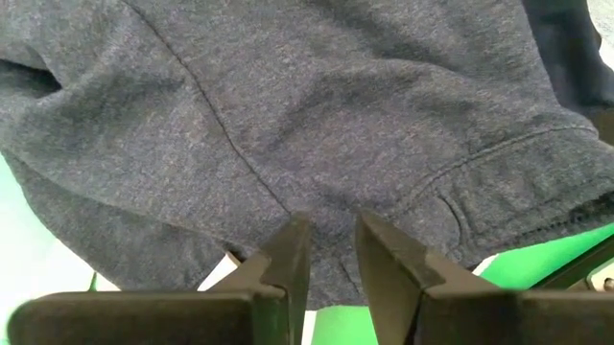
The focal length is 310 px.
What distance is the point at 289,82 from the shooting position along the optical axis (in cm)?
13.7

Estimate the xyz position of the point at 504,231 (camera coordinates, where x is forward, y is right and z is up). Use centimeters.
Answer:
(12.7, 8.2, -2.4)

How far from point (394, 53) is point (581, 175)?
8.9 cm

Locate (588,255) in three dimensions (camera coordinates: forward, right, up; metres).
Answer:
(0.206, 0.189, -0.055)

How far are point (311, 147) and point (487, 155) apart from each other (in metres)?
0.07

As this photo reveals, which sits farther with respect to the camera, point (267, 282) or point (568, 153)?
point (568, 153)

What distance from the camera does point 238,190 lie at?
13.5 centimetres

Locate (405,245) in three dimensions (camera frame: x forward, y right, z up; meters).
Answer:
(0.075, 0.024, -0.018)

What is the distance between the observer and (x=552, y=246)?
0.689ft

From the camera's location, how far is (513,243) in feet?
0.42

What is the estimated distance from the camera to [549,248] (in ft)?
0.69

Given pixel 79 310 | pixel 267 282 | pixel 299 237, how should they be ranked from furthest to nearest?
pixel 299 237
pixel 267 282
pixel 79 310

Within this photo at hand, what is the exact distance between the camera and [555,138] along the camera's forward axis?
0.403ft

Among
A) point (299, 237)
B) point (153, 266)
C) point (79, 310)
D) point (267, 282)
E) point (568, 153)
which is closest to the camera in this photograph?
point (79, 310)

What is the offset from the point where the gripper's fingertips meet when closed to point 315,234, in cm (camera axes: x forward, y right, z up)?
(2.4, -0.7, -0.8)

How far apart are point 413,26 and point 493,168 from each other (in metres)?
0.07

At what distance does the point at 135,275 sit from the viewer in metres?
0.17

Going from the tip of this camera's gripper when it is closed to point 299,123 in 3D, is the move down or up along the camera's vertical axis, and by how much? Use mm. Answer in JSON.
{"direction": "up", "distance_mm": 41}

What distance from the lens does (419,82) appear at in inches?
5.38

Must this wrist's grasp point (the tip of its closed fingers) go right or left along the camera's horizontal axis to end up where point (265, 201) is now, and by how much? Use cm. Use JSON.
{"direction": "left", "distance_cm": 2.8}

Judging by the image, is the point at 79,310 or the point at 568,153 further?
the point at 568,153

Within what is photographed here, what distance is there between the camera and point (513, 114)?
12.9 cm

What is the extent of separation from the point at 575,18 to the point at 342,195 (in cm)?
14.0

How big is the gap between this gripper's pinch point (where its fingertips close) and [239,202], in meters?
0.05

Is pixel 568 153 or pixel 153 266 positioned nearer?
pixel 568 153

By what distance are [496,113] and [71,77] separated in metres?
0.19

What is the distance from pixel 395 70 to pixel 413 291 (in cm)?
10.2
